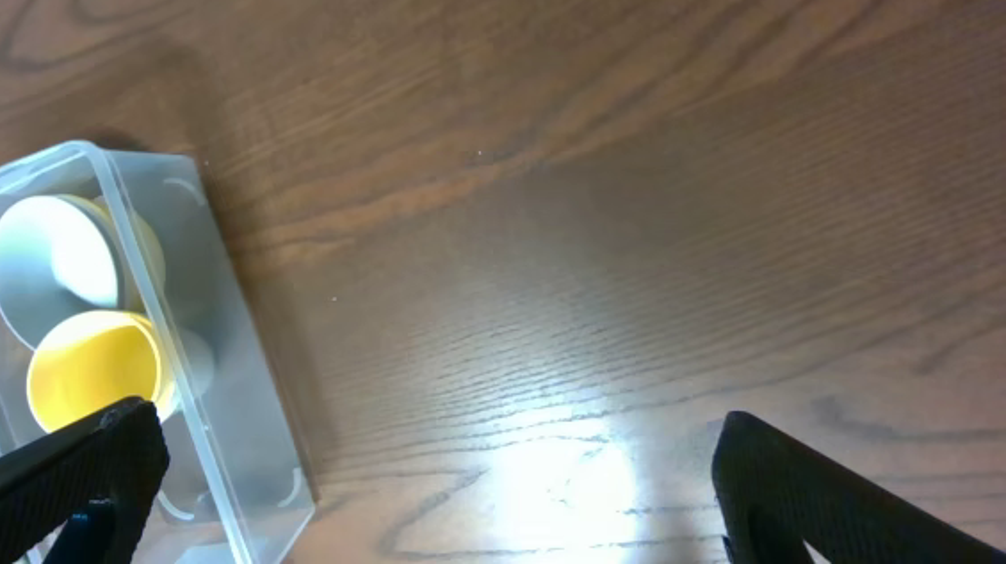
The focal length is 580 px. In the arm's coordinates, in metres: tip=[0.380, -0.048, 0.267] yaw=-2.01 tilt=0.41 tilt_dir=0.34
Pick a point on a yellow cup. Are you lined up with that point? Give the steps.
Yellow cup: pixel (98, 365)
Going straight down, the gripper lands at: (565, 238)
Offset right in the image ≈ -0.278 m
Offset up in the image ≈ -0.083 m
Image right, in the arm's axes = (cos(yaw), sin(yaw)) = (cos(-2.01), sin(-2.01)) = (-0.425, -0.905)
Image up, in the arm's axes = (-sin(yaw), cos(yaw)) = (0.905, -0.425)
Move = offset right * image right + offset up * image up = -0.278 * (-0.425, -0.905) + (-0.083) * (0.905, -0.425) = (0.043, 0.287) m
New position = tip + move = (0.380, -0.048) + (0.043, 0.287) = (0.423, 0.239) m
Length of the move = sqrt(0.043^2 + 0.287^2) = 0.290 m
Lined up (within 0.02 m)? 0.290 >= 0.02, so no
